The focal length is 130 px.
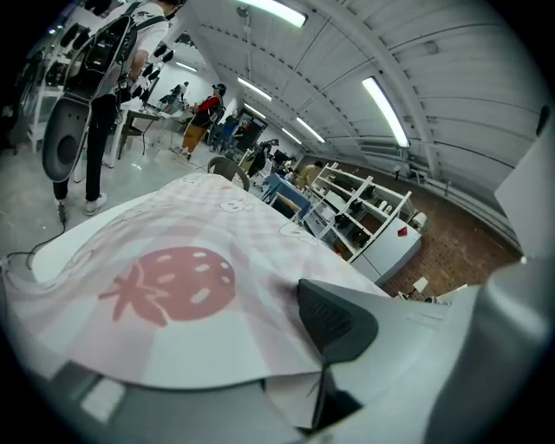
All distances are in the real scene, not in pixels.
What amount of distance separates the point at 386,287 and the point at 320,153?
214.21 inches

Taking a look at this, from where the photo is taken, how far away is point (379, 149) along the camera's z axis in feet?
7.566

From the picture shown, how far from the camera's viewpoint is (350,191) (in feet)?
9.815

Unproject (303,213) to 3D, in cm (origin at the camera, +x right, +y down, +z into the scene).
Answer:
(38.6, -8.1, 205.8)

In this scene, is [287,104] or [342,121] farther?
[287,104]

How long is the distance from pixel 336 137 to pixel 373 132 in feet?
5.397

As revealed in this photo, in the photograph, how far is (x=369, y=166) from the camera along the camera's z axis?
322.1 centimetres

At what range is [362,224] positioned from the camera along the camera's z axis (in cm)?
281.5

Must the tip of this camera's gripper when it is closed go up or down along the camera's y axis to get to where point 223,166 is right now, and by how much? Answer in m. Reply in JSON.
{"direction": "up", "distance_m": 0.639}

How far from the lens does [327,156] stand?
5.108m

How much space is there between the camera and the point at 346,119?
8.178ft

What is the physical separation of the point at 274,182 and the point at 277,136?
4615 millimetres

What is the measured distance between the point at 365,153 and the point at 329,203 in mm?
1634

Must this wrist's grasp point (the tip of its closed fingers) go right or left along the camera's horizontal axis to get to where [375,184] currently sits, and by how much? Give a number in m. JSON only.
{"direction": "right", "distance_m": 1.962}

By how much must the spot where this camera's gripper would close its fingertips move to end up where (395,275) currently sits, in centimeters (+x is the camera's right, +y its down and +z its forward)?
(206.2, 95.8, 166.0)

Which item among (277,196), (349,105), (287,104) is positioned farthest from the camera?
(287,104)

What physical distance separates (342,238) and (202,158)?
380.2cm

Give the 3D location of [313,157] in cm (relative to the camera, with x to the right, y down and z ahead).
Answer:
(153.1, -272.0, 537.3)

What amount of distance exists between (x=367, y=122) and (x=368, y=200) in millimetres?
1769

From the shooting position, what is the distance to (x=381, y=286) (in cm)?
186.5

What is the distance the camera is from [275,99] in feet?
11.592

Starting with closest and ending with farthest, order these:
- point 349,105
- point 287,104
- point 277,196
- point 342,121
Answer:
1. point 277,196
2. point 349,105
3. point 342,121
4. point 287,104

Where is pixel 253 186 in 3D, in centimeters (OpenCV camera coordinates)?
(-71.8, -91.4, 363.6)

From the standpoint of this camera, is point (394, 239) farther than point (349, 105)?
No

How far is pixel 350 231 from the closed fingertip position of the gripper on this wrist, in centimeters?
322.6

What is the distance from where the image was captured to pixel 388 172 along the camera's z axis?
2608 mm

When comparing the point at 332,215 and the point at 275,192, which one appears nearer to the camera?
the point at 275,192
